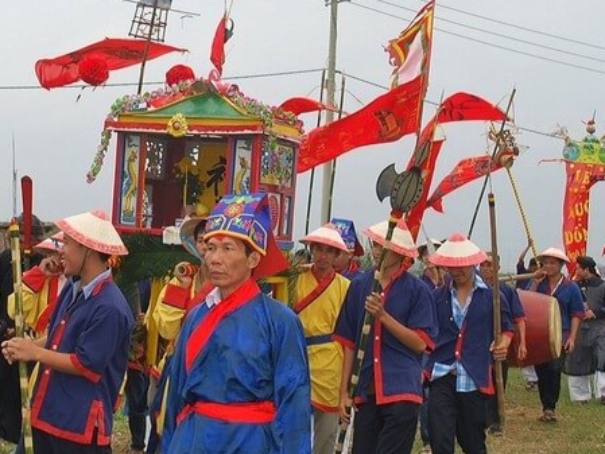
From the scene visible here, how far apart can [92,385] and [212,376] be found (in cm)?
111

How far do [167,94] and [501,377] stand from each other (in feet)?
11.0

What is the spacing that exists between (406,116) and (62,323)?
400 centimetres

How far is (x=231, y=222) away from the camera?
4502 millimetres

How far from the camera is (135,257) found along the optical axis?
848cm

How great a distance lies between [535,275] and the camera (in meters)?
13.3

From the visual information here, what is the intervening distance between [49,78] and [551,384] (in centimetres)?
629

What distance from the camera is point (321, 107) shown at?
35.9 ft

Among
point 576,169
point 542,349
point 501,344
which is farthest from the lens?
point 576,169

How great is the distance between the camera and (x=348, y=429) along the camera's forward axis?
28.3 ft

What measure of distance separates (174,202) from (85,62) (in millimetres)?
1451

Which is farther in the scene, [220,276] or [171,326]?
[171,326]

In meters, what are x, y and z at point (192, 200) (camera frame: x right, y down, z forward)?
(-0.91, -0.22, 9.61)

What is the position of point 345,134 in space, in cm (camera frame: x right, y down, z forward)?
(34, -73, 921)

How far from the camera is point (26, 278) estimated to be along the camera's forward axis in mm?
7296

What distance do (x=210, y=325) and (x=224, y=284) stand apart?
165 mm

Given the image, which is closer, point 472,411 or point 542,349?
point 472,411

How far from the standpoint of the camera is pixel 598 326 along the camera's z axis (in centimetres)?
1430

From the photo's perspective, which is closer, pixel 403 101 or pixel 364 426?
pixel 364 426

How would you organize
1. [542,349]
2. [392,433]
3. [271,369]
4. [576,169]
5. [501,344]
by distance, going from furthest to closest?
1. [576,169]
2. [542,349]
3. [501,344]
4. [392,433]
5. [271,369]

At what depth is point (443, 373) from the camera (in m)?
7.64

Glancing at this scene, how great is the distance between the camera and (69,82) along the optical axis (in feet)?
34.1

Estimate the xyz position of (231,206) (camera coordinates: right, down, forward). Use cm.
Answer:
(-28, -8, 455)
